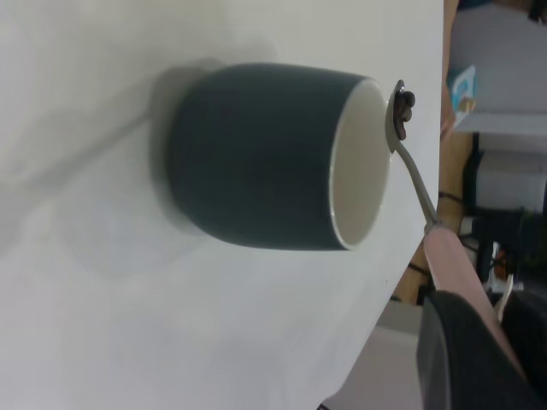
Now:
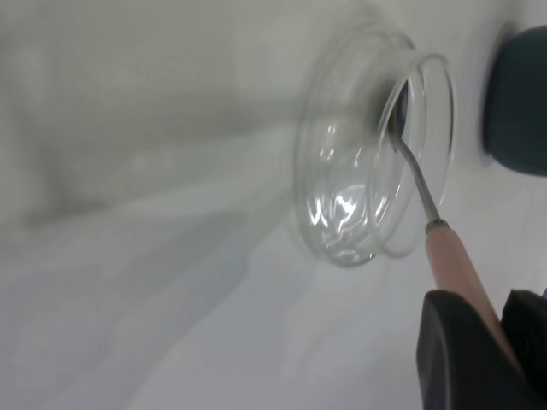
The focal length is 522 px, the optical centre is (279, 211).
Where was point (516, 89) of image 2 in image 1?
[185, 164]
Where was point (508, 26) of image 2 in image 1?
[183, 67]
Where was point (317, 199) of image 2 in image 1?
out of view
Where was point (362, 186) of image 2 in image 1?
out of view
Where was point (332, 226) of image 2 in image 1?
out of view
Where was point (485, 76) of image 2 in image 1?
[152, 148]
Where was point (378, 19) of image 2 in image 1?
out of view
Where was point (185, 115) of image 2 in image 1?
out of view
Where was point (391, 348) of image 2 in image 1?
out of view
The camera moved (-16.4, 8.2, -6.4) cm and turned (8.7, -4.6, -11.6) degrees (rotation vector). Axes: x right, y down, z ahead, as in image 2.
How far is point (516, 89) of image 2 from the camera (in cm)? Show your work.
In image 1: (185, 164)
Lens distortion: small
Without the rotation = (185, 164) rotated by (-8.7, 4.6, 11.6) degrees = (231, 230)
Shift in x = 231 - 516 = -285 px
Pixels from centre = 231 - 279 = -48 px
Depth = (focal length * move right - pixels from centre * move ahead) / shift = (522 * (-16.4) - (-48) * (-6.4)) / (-285) = (-8560.8 - 307.2) / (-285) = -8868 / (-285) = 31.1 cm
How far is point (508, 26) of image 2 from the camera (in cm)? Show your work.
In image 1: (183, 67)
Lens distortion: small
Without the rotation = (183, 67) rotated by (-8.7, 4.6, 11.6) degrees = (250, 139)
Shift in x = 250 - 508 = -258 px
Pixels from centre = 250 - 279 = -29 px
Depth = (focal length * move right - pixels from centre * move ahead) / shift = (522 * (-16.4) - (-29) * (-6.4)) / (-258) = (-8560.8 - 185.6) / (-258) = -8746.4 / (-258) = 33.9 cm
